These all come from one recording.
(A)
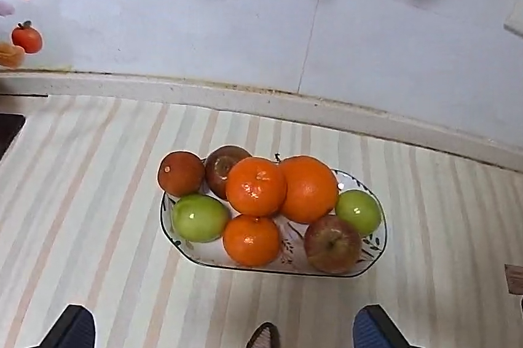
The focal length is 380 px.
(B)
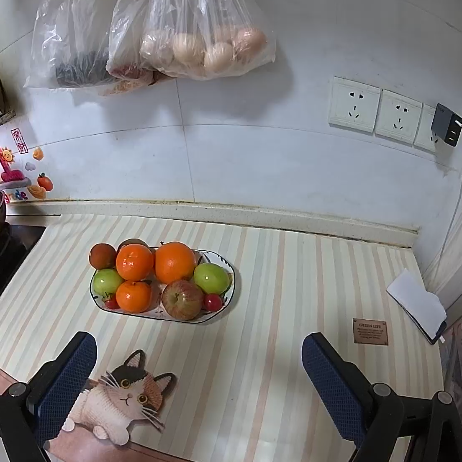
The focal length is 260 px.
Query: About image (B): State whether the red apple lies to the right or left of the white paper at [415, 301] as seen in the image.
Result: left
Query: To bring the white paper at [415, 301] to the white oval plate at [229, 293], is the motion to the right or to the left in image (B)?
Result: left
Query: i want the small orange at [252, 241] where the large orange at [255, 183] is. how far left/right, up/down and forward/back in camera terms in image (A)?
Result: 0.3 cm right; 6.0 cm up; 0.6 cm back
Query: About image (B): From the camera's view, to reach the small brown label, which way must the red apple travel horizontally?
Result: right
